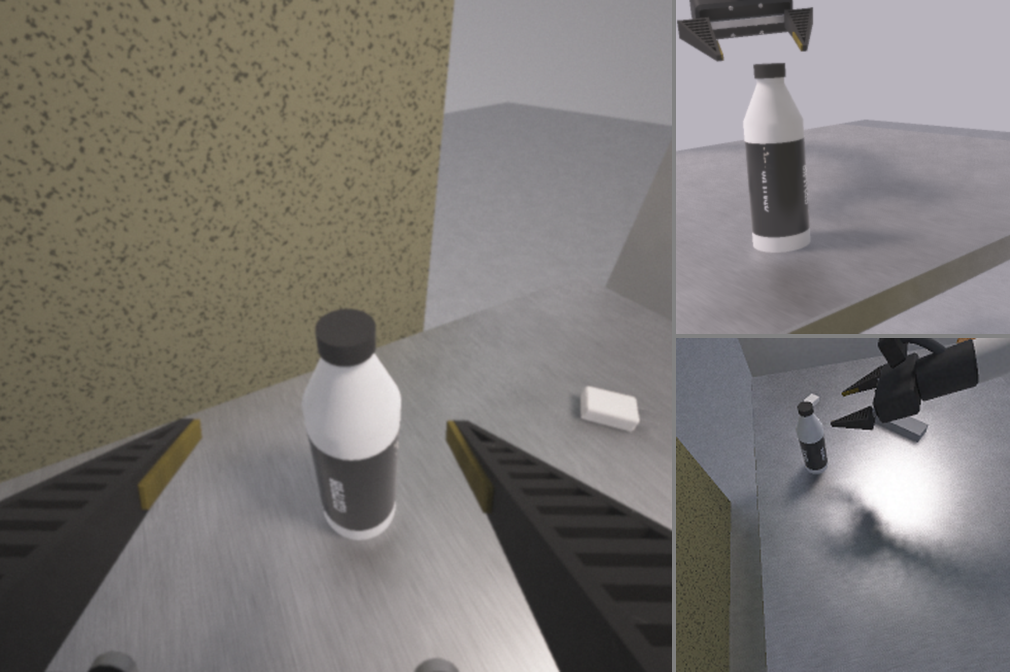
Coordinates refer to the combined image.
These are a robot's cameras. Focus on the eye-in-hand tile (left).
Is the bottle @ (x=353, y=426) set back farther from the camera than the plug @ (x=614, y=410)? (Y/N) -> N
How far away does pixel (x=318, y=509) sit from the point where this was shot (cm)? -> About 29.3 centimeters.
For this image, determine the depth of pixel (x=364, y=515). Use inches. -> Close to 9.8 inches.
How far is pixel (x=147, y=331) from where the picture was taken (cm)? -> The camera is 68.9 centimeters from pixel (x=147, y=331).
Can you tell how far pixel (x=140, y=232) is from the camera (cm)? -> Roughly 58.8 centimeters.
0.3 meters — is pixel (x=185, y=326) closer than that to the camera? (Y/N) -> N
